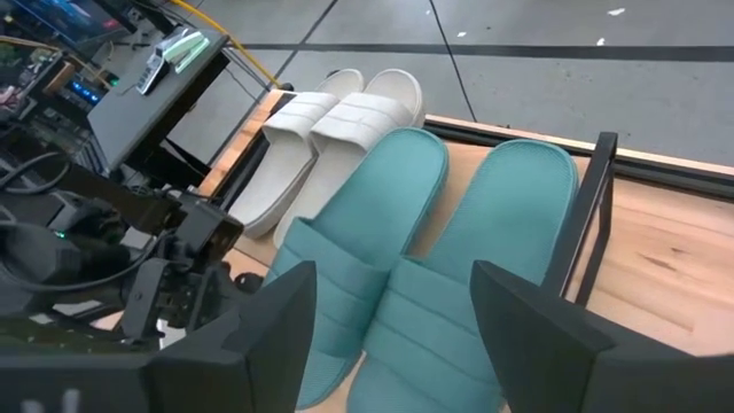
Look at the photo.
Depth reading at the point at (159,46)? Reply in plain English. The point at (159,46) sits about 105.5 cm away.
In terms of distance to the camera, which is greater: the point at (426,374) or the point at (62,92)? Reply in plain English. My answer is the point at (62,92).
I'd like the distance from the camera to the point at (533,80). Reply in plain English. Approximately 165.6 cm.
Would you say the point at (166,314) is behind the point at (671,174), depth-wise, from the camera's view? No
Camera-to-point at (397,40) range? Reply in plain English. It's 242.3 cm away.
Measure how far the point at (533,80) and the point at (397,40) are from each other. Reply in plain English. About 107.8 cm.
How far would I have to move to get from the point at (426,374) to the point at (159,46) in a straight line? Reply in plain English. About 117.7 cm, straight-line.
